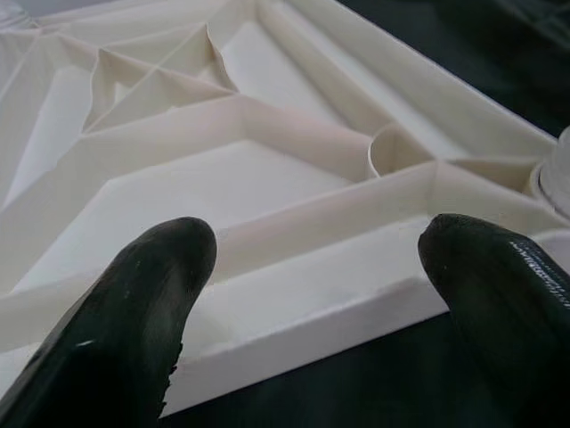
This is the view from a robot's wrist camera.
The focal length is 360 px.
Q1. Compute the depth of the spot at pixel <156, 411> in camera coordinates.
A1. It's about 66 mm away.

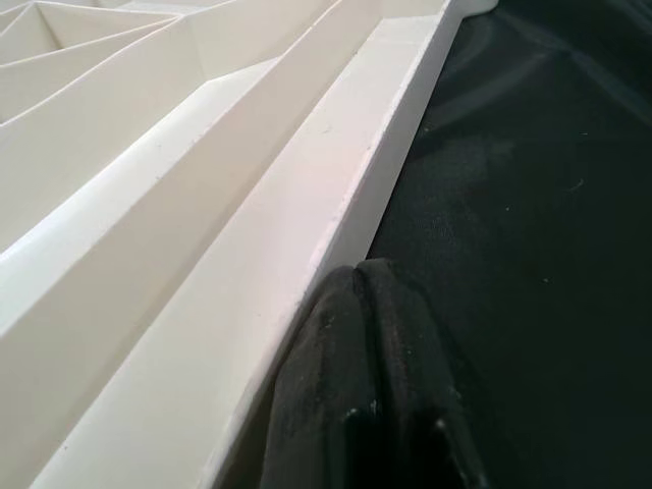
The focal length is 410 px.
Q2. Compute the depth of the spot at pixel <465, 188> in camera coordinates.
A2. It's about 153 mm away.

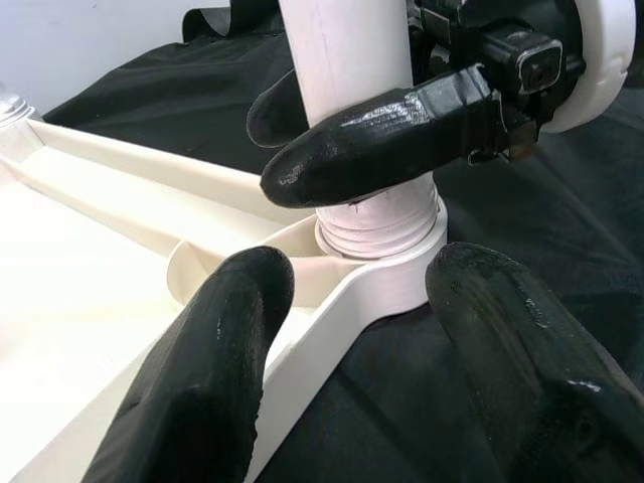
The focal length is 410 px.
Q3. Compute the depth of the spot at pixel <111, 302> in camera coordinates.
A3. It's about 236 mm away.

